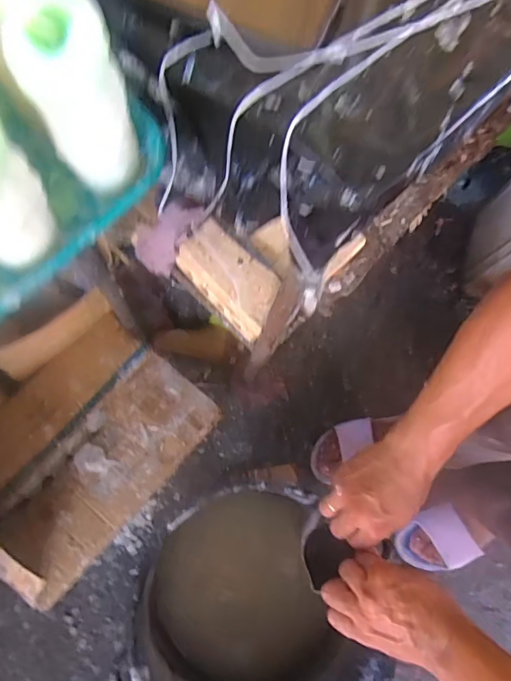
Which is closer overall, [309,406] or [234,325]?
[234,325]

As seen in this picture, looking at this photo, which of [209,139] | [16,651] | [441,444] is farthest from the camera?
[16,651]

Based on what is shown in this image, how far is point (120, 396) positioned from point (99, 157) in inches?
24.77

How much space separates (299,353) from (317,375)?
6.3cm

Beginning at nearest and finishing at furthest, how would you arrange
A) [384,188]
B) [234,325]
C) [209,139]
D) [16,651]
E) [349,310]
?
[384,188] → [209,139] → [234,325] → [16,651] → [349,310]

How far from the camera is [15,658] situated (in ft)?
2.756

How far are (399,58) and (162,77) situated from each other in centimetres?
16.0

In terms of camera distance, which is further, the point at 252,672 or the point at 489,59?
the point at 252,672

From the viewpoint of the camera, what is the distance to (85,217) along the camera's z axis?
12.90 inches

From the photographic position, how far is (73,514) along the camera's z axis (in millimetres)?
821

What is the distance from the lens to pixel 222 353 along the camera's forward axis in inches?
41.03

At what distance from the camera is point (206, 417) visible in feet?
2.919

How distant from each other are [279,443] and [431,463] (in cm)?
57.2

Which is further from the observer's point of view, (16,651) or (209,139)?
(16,651)

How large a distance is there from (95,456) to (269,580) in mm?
426

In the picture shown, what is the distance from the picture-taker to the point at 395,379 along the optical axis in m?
1.146

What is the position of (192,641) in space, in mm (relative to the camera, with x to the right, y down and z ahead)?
(-113, 538, 833)

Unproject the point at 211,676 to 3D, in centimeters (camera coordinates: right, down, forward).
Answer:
(-7.7, 57.3, 79.5)

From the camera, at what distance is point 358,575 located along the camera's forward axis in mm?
492

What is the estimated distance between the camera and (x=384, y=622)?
1.522 ft

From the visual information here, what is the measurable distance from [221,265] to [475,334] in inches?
14.16

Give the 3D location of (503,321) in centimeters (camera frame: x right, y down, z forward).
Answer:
(20.3, -1.5, 41.1)

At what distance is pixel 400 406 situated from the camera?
1.132m
